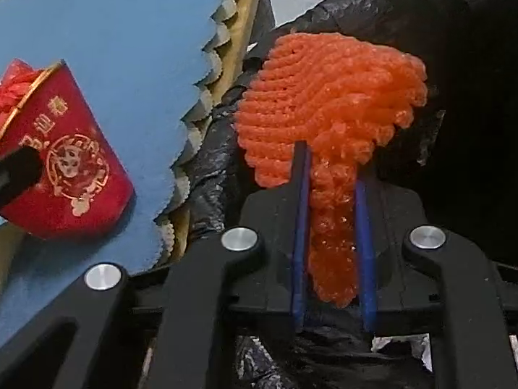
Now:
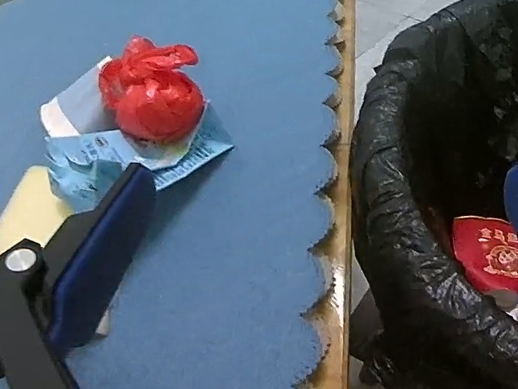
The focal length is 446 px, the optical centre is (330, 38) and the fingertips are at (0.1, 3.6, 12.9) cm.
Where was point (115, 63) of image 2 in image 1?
out of view
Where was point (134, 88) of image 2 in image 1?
[2, 116]
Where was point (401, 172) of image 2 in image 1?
[219, 205]
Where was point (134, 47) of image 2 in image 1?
[11, 72]
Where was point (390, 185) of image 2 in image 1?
[205, 220]
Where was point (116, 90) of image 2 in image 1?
out of view
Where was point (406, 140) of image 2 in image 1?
[236, 165]
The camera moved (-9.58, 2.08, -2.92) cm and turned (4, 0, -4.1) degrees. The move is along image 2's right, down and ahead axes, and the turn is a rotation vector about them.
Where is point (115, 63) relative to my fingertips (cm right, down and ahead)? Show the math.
Match in image 1: out of view, so can't triangulate
Depth ≈ 27.8 cm
Right of the camera ≈ -14.7 cm
Down from the camera ≈ 1.7 cm
Offset = (right, down, depth) - fingertips = (-14.7, 1.7, 27.8) - (0.1, 3.6, 12.9) = (-14.8, -1.9, 14.9) cm
Would closing now pinch that exact spot? no
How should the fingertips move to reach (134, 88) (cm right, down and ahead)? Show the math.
Match in image 1: (2, 116)
Lens distortion: too large to triangulate
Depth ≈ 25.3 cm
Right of the camera ≈ -12.0 cm
Down from the camera ≈ 3.1 cm
Offset = (right, down, depth) - fingertips = (-12.0, 3.1, 25.3) - (0.1, 3.6, 12.9) = (-12.1, -0.5, 12.4) cm
Would closing now pinch that exact spot? no
